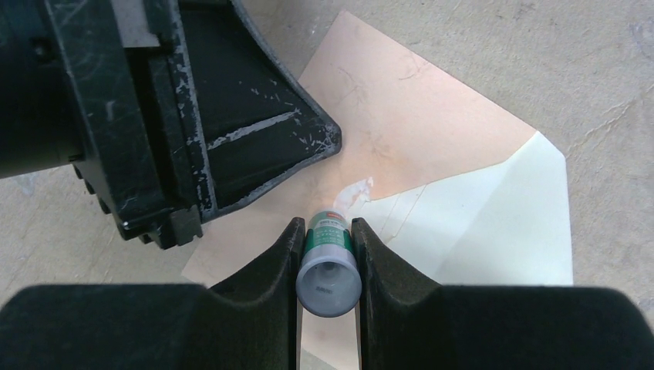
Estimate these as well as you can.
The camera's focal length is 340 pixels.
How far away from the viewer does point (100,30) sit? Report lengths in centimetres. Roughly is fine.
6 cm
Can you estimate how far point (288,86) is from point (243,155)? Report lengths in centimetres. Roughly is fine.
3 cm
How far is point (73,126) from me, looking through this camera? Report lengths in centimetres. Roughly is fine.
8 cm
Please estimate how far point (73,126) lies from point (270,235). Report lengths in centimetres. Roughly is fine.
11 cm
Depth-wise, which is further back, point (288,86) or point (599,347)?
point (288,86)
